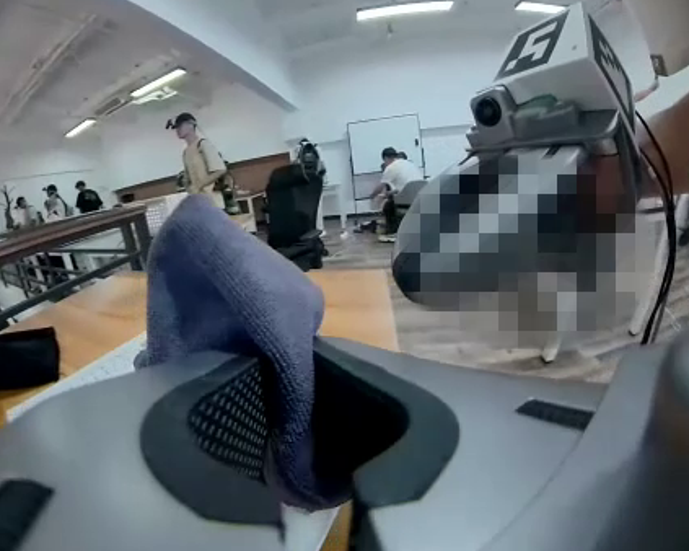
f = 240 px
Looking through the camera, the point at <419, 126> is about 3556 millimeters away.
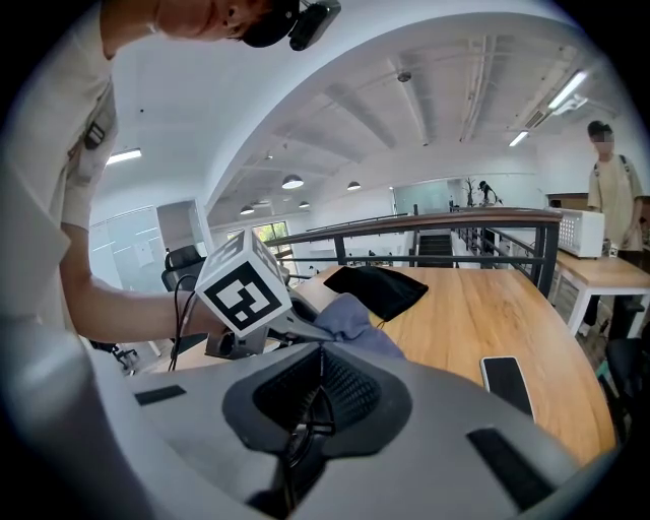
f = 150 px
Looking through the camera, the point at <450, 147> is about 3429 millimeters away.
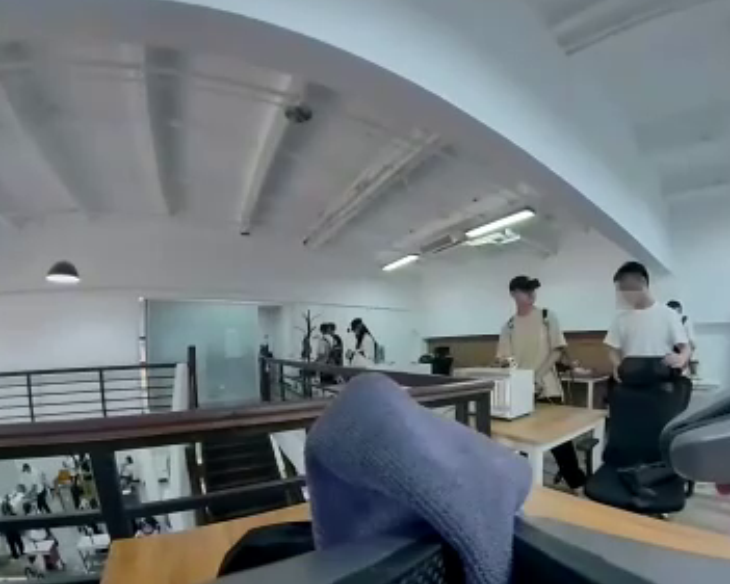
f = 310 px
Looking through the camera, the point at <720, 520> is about 742 millimeters away.
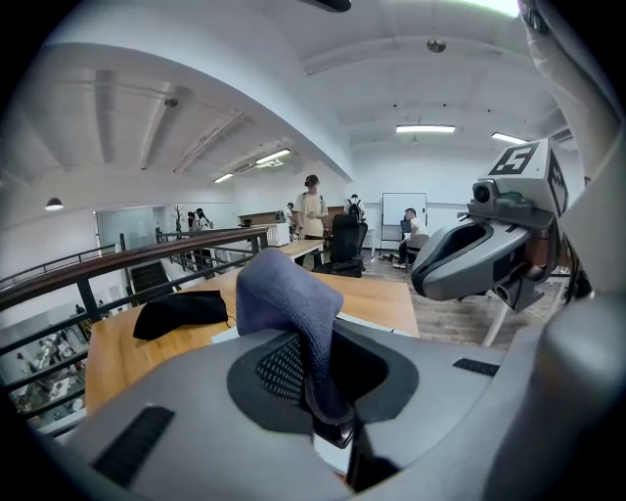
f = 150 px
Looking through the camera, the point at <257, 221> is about 5490 millimeters away.
